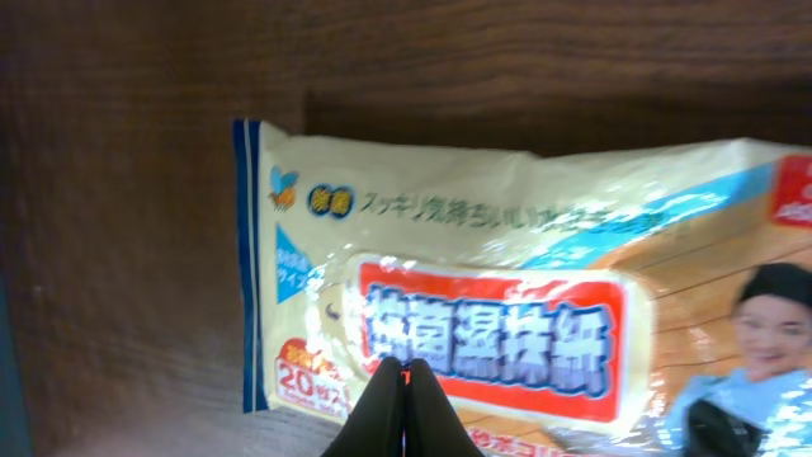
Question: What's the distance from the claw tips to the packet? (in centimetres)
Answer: 5.6 centimeters, roughly.

